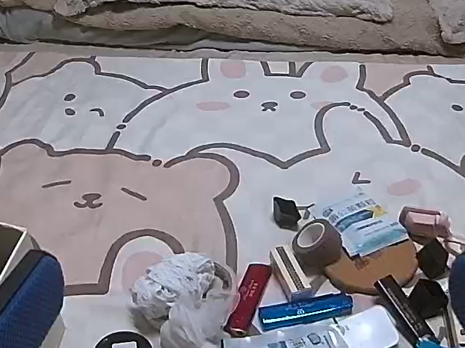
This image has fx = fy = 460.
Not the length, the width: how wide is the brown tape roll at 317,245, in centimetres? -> Roughly 4.5cm.
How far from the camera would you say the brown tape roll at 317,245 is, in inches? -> Roughly 16.0in.
